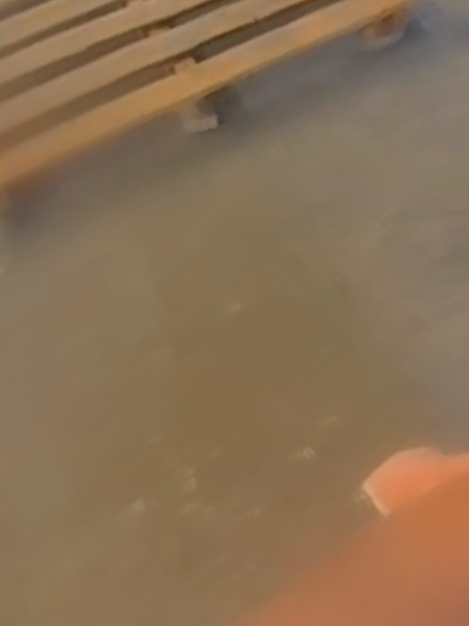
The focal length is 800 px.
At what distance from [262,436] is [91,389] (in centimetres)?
29.4

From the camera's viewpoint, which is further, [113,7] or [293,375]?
[113,7]

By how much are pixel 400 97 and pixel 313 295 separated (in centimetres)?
47.0

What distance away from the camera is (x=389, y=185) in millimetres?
1440

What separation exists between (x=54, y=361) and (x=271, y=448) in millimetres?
390

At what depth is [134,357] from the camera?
1320 mm

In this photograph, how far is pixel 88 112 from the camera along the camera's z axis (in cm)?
150.2

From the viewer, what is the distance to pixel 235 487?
1266 mm

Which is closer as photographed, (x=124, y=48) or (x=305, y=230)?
(x=305, y=230)

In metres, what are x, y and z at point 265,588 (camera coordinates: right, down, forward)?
(0.047, 0.419, 1.237)

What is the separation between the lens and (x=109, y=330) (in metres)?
1.340

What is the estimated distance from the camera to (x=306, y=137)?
148.1 centimetres

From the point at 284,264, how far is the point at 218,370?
0.219 m

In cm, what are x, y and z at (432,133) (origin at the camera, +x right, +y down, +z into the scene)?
(36.9, -33.7, 149.5)

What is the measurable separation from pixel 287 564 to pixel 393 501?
0.654 m

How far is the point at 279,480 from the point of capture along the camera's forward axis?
1.267m

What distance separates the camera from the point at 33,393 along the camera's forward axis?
1331 millimetres

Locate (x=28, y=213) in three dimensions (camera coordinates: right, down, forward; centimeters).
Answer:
(-38.6, -18.7, 146.9)

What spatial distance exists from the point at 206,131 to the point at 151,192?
16.0 centimetres

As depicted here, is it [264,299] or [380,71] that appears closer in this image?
[264,299]

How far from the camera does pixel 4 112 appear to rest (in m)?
1.518

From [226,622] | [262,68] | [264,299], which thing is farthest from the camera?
[262,68]

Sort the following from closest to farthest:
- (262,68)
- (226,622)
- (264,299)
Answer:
1. (226,622)
2. (264,299)
3. (262,68)
